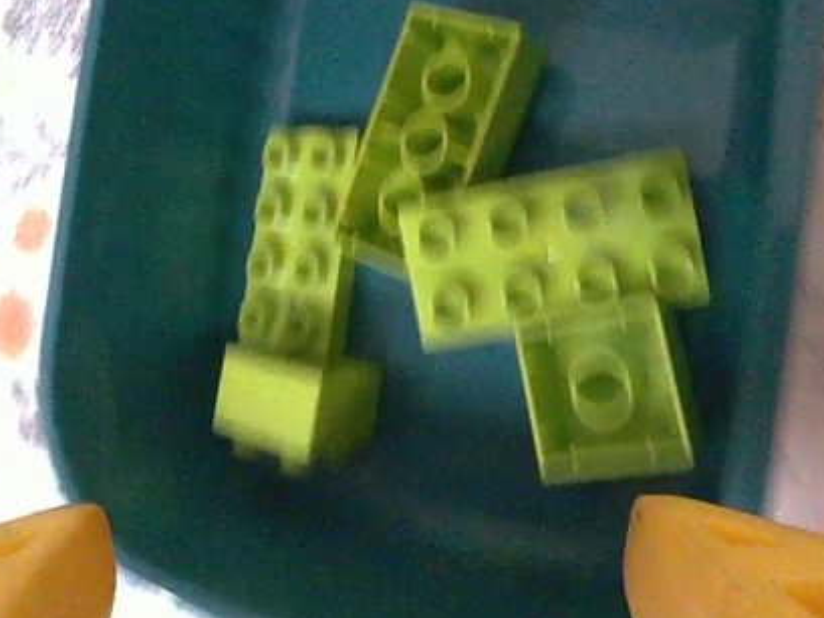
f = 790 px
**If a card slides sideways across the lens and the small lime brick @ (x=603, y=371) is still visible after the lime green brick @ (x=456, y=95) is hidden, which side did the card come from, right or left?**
left

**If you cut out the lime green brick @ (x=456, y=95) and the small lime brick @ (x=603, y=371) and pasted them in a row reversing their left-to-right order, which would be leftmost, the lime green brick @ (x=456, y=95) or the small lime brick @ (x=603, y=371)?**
the small lime brick

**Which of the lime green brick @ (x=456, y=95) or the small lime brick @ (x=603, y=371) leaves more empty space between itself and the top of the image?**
the small lime brick

